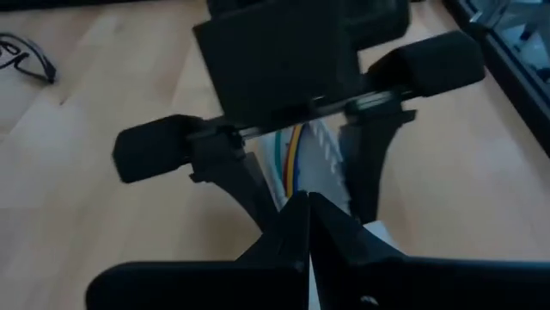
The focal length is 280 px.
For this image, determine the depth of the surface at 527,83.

approx. 256 millimeters

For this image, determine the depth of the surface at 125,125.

approx. 295 millimeters

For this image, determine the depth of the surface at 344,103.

approx. 152 millimeters

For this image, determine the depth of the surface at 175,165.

approx. 144 millimeters

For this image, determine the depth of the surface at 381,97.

approx. 144 millimeters

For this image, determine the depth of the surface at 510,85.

approx. 270 millimeters

